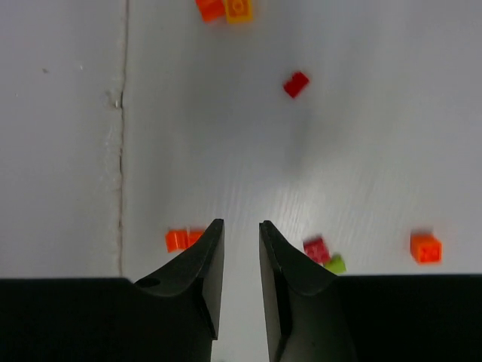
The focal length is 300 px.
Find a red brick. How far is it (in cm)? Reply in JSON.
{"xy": [296, 84], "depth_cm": 19.8}
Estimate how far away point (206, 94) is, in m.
0.209
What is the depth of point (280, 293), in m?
0.081
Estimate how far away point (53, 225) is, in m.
0.247
